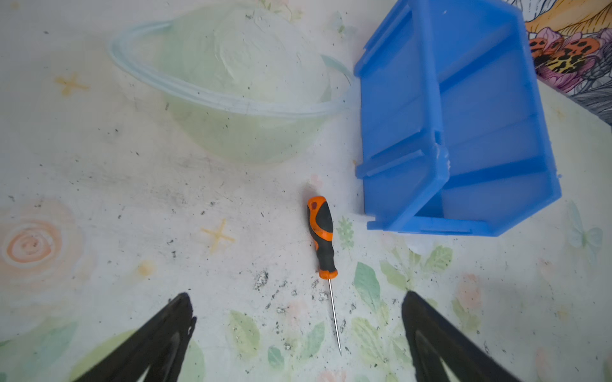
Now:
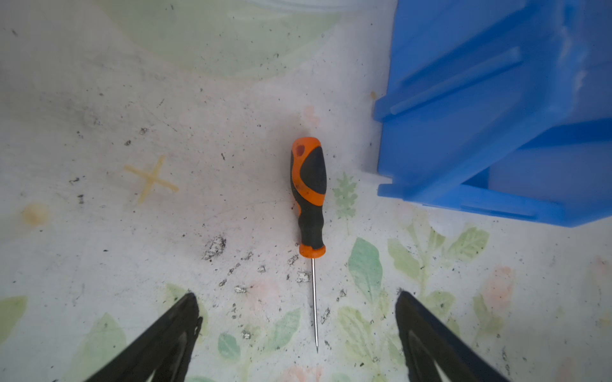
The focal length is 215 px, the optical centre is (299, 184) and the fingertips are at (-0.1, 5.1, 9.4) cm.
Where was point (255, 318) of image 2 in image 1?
[293, 332]
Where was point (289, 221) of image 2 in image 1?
[309, 255]
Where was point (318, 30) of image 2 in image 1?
[314, 127]
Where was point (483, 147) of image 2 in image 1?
[416, 196]
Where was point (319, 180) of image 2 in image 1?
[328, 223]
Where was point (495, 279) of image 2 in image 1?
[464, 284]
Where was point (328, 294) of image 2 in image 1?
[343, 308]
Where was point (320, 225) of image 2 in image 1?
[332, 254]
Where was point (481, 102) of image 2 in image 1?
[412, 173]
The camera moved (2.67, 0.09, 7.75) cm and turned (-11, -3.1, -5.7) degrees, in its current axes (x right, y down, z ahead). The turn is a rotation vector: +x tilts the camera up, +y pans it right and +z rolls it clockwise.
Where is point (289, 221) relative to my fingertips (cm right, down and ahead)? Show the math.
Match in image 1: (309, 255)
Lens distortion: small
With the camera's turn undone = (309, 255) rotated by (11, 3.1, 5.7) degrees = (315, 213)
Disparity in x = 315 - 289 = 26 px
Pixels from centre = 315 - 299 = 16 px
Depth = (focal length × move right - pixels from centre × move ahead) / disparity = (215 × 2.67 - 16 × 7.75) / 26 = (574.05 - 124) / 26 = 450.05 / 26 = 17.3 cm
Right of the camera ≈ -0.8 cm
Down from the camera ≈ 2.8 cm
From the fingertips = (right, down, depth) - fingertips = (-0.8, 2.8, 17.3) - (-0.1, 5.1, 9.4) = (-0.7, -2.3, 7.9) cm
Would the fingertips close on that exact spot? no
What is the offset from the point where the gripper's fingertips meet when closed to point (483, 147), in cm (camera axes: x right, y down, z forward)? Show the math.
Match in image 1: (416, 196)
Lens distortion: small
With the camera's turn undone = (416, 196) rotated by (11, 3.1, 5.7) degrees = (432, 167)
Disparity in x = 432 - 483 = -51 px
Pixels from centre = 432 - 299 = 133 px
Depth = (focal length × move right - pixels from centre × move ahead) / disparity = (215 × 2.67 - 133 × 7.75) / (-51) = (574.05 - 1030.75) / (-51) = -456.7 / (-51) = 9.0 cm
Right of the camera = (x - centre x) × depth / focal length = (483 - 299) × 9.0 / 215 = 7.7 cm
Down from the camera = (y - centre y) × depth / focal length = (147 - 184) × 9.0 / 215 = -1.5 cm
From the fingertips = (right, down, depth) - fingertips = (7.7, -1.5, 9.0) - (-0.1, 5.1, 9.4) = (7.8, -6.6, -0.4) cm
Would the fingertips close on that exact spot? no
